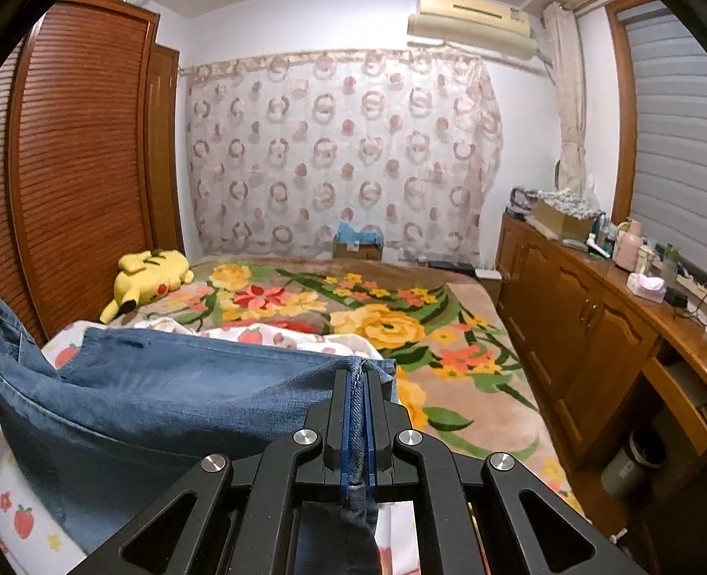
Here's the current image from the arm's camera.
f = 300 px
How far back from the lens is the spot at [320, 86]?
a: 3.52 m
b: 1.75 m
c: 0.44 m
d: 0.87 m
b
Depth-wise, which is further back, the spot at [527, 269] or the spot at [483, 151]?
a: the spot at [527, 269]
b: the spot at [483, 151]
b
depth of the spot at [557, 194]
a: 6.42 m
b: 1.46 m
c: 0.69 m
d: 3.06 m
b
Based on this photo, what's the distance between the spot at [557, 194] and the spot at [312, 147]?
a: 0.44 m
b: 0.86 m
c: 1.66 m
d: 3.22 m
c
